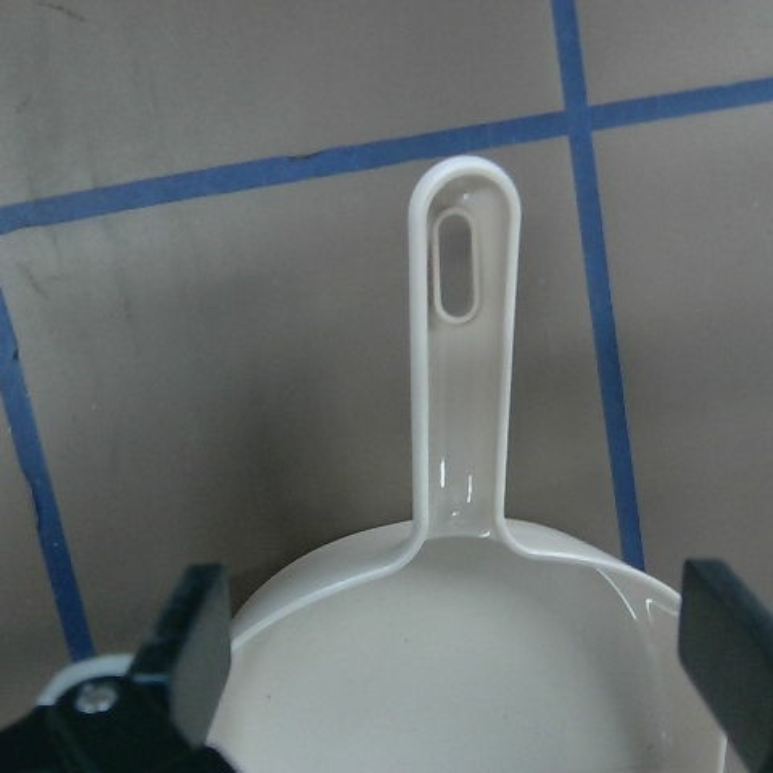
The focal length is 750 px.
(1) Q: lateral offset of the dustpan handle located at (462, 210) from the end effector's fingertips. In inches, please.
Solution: 0.4 in right
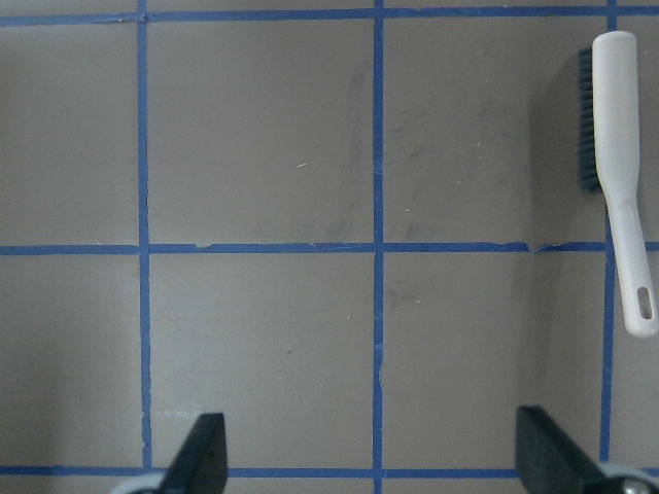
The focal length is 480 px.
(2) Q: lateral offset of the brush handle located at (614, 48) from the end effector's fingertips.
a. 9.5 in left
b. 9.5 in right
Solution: b
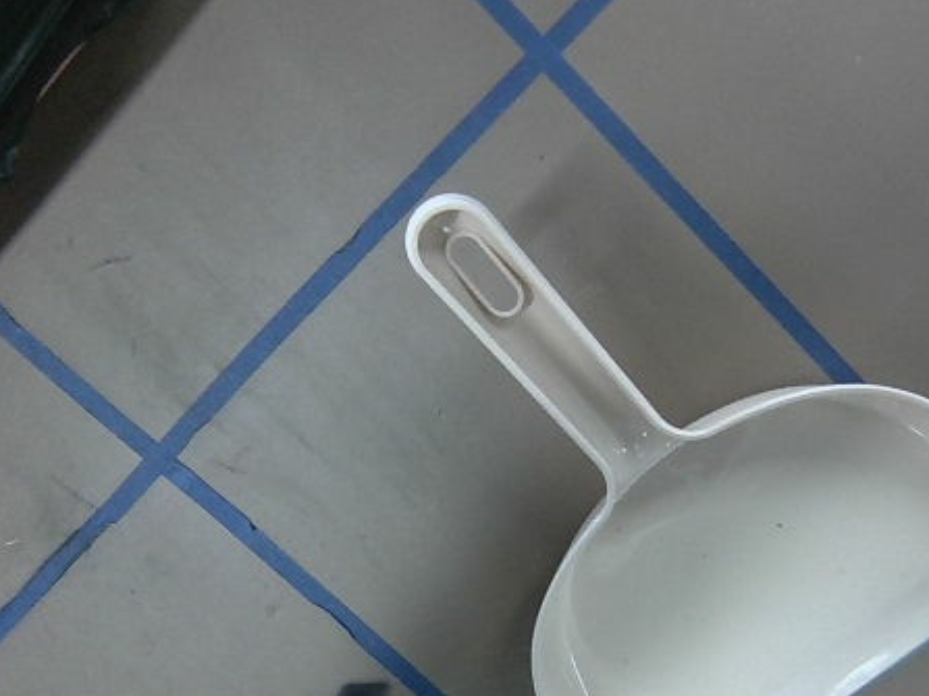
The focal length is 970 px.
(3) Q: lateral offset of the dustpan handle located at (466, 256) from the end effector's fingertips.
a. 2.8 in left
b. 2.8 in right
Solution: a
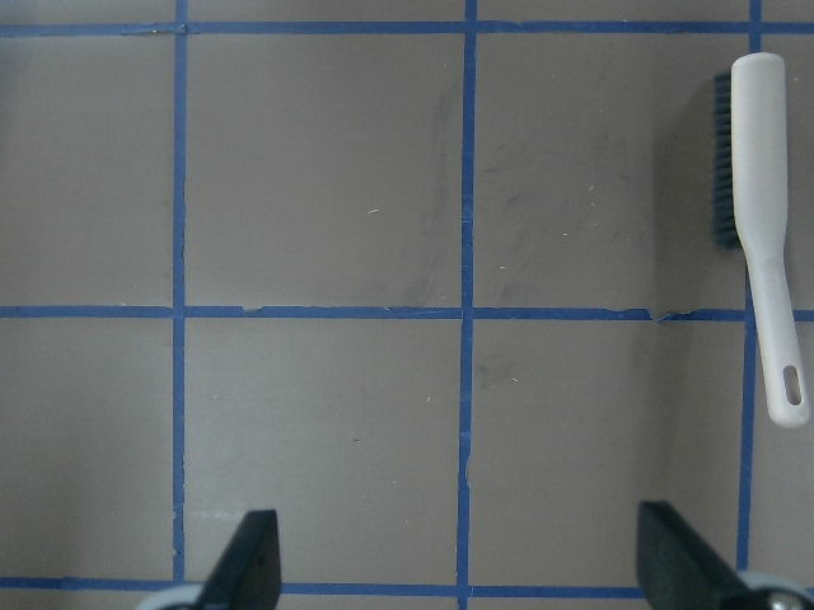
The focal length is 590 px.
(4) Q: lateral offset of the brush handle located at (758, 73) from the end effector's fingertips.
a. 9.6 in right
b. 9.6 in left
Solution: a
